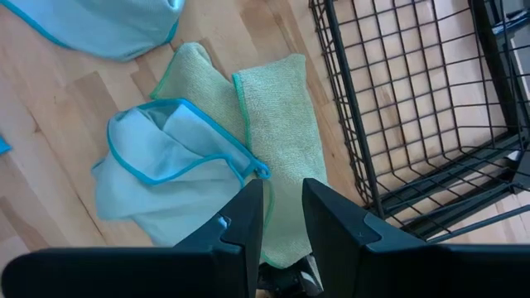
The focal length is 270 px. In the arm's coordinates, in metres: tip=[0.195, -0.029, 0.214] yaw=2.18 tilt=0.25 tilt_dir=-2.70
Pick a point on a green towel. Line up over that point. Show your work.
Green towel: at (262, 110)
Going straight down, the gripper lands at: (267, 147)
Offset right in the image ≈ -0.005 m
Offset up in the image ≈ 0.038 m
Image right, in the arm's axes = (cos(yaw), sin(yaw)) = (cos(2.18), sin(2.18)) = (-0.572, 0.820)
Image up, in the arm's axes = (-sin(yaw), cos(yaw)) = (-0.820, -0.572)
Move = offset right * image right + offset up * image up = -0.005 * (-0.572, 0.820) + 0.038 * (-0.820, -0.572) = (-0.028, -0.026) m
Goal = tip + move = (0.195, -0.029) + (-0.028, -0.026) = (0.167, -0.055) m
Length of the move = sqrt((-0.028)^2 + (-0.026)^2) = 0.038 m
Already lined up (within 0.02 m)? 0.038 >= 0.02, so no
